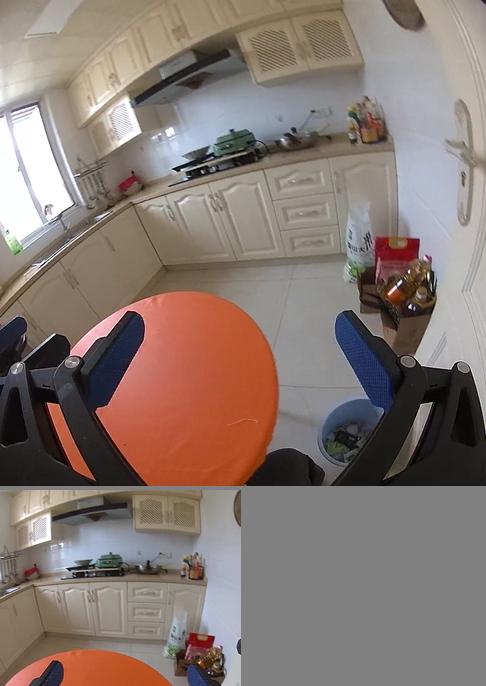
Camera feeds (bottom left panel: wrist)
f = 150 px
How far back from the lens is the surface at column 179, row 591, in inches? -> 62.3 inches
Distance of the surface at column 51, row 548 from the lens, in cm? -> 239.9 centimeters
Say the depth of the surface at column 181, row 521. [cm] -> 163.6 centimeters
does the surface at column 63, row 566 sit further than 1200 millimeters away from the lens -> yep
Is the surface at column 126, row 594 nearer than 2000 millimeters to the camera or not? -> yep
